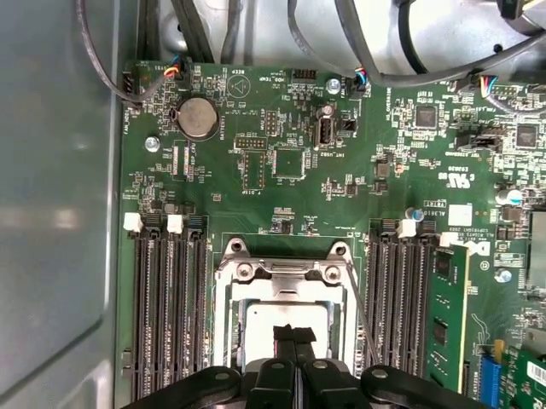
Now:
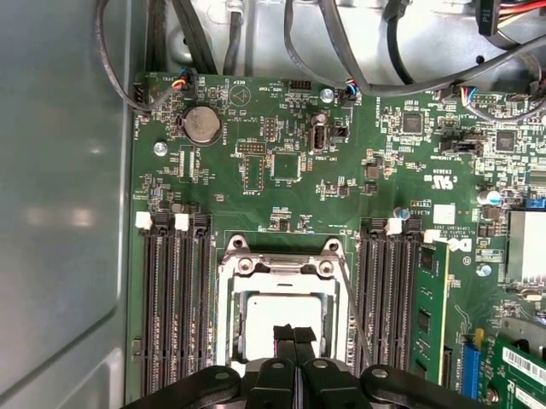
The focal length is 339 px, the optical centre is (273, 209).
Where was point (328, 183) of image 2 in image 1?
[335, 182]
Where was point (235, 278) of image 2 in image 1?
[234, 285]
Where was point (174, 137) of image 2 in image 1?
[167, 131]
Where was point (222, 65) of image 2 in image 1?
[219, 53]
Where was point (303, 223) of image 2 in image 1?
[307, 225]
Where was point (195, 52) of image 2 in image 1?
[191, 39]
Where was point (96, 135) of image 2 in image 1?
[79, 127]
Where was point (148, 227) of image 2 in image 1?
[138, 230]
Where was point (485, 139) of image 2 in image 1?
[505, 134]
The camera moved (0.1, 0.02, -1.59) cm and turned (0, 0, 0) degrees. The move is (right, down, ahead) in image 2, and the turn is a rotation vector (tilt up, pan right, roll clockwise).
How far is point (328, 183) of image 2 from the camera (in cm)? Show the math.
Same point in image 1: (335, 182)
Lens distortion: small
Corrected for the turn = (335, 182) rotated by (0, 0, 0) degrees = (335, 182)
Parallax in x = 335 - 328 = 7 px, too small to triangulate
Depth: about 19.8 cm
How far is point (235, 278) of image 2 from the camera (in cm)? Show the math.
Same point in image 1: (234, 285)
Lens distortion: small
Corrected for the turn = (234, 285) rotated by (0, 0, 0) degrees = (234, 285)
Parallax in y = 285 - 278 = 7 px, too small to triangulate
Depth: about 19.1 cm
